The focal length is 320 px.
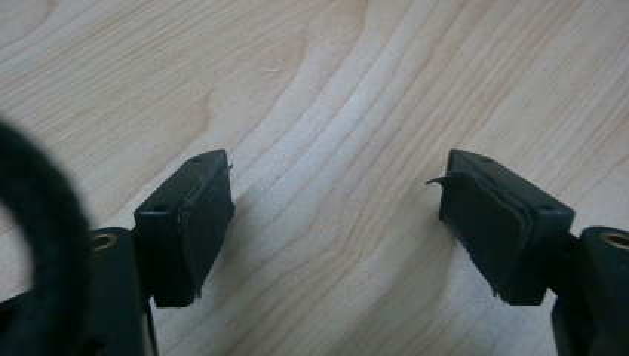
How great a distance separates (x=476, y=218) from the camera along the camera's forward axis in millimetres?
74

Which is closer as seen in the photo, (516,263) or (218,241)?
(516,263)

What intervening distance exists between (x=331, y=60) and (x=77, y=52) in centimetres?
10.8

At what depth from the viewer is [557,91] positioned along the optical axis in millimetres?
129

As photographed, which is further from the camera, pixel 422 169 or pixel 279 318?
pixel 422 169

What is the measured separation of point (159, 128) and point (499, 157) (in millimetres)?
125

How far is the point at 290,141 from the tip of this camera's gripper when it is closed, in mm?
25

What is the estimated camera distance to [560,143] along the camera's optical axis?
118mm

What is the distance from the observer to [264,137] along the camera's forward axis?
4.66 inches

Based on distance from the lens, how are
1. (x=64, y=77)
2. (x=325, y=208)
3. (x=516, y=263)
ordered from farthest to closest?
(x=64, y=77) > (x=325, y=208) > (x=516, y=263)

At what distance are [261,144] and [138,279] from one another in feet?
0.220

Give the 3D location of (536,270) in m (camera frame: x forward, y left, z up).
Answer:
(0.062, -0.043, -0.018)

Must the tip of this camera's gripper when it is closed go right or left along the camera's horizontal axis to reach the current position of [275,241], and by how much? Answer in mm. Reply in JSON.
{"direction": "left", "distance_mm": 22}

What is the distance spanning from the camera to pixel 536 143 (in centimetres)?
11.8

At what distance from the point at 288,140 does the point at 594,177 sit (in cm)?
10.8

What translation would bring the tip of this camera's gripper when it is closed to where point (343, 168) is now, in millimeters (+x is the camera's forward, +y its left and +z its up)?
(1, 0, 5)

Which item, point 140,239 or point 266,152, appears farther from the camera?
point 266,152

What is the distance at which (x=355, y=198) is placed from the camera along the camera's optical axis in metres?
0.108

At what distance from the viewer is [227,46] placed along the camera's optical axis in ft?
0.453

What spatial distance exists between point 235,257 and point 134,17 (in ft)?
0.404

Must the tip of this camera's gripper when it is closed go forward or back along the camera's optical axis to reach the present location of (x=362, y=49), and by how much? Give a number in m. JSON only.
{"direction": "forward", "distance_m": 0.026}

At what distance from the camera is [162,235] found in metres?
0.065

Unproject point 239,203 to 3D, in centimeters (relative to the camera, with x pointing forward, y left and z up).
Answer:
(10.7, 2.5, -0.9)

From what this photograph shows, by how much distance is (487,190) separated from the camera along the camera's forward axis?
0.071m

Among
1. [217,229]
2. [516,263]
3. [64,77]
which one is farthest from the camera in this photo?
[64,77]

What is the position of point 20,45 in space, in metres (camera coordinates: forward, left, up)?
(0.137, 0.126, 0.057)
